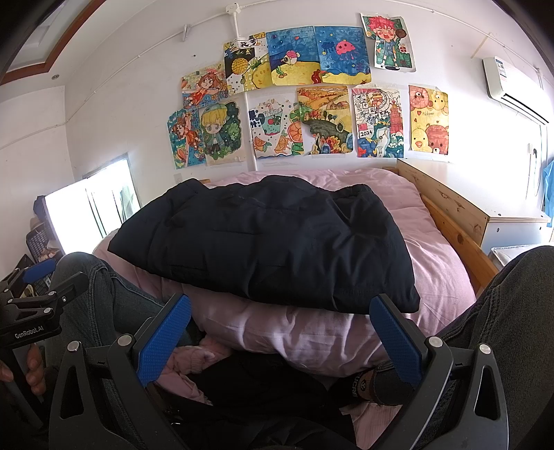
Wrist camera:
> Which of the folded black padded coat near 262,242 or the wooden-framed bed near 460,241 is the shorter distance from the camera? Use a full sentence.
Of the two, the folded black padded coat near 262,242 and the wooden-framed bed near 460,241, the one nearest the camera is the folded black padded coat.
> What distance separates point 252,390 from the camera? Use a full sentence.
The distance from the camera to point 252,390 is 29.0 centimetres.
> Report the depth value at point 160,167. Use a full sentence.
Seen from the camera, point 160,167 lies at a depth of 124.0 centimetres.
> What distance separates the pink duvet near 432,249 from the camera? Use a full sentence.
From the lens, the pink duvet near 432,249 is about 36.0 centimetres away.
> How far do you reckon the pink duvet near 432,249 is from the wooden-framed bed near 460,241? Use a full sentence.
The pink duvet near 432,249 and the wooden-framed bed near 460,241 sit about 10.1 centimetres from each other.
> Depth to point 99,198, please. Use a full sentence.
The scene depth at point 99,198 is 151.0 centimetres.
